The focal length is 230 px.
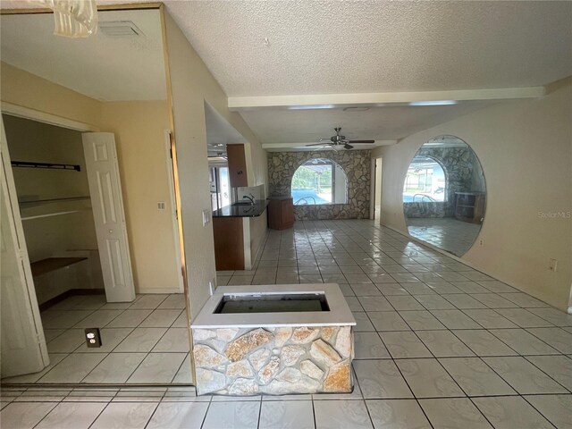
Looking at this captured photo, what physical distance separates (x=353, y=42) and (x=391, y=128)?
3.35 meters

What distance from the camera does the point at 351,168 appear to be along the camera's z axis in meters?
7.89

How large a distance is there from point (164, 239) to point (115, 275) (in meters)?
0.67

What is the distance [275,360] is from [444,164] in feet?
14.3

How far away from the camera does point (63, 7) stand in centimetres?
70

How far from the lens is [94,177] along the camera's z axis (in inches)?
95.6

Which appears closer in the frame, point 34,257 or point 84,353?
point 84,353

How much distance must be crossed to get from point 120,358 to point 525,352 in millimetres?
3303

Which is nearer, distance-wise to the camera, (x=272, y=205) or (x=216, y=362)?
(x=216, y=362)

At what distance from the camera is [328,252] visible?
4504mm

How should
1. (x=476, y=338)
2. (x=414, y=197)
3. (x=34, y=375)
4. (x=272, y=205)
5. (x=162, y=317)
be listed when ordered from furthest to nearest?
1. (x=272, y=205)
2. (x=414, y=197)
3. (x=162, y=317)
4. (x=476, y=338)
5. (x=34, y=375)

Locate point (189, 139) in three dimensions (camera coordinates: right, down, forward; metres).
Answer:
(-0.63, -0.49, 1.48)

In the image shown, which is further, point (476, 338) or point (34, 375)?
point (476, 338)

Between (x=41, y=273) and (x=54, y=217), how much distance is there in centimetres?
65

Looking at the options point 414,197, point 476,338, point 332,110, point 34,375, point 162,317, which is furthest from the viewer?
point 414,197

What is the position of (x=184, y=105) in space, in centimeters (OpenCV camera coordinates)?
(-64, -69, 143)

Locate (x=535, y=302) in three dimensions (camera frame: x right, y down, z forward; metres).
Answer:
(2.82, 0.99, 2.56)

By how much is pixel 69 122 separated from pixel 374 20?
103 inches

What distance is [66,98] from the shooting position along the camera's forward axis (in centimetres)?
198

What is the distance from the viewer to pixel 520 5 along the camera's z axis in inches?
50.5

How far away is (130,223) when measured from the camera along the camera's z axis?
2617 millimetres

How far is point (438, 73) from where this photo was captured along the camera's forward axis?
2.10 meters

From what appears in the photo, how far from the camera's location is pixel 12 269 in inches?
62.9
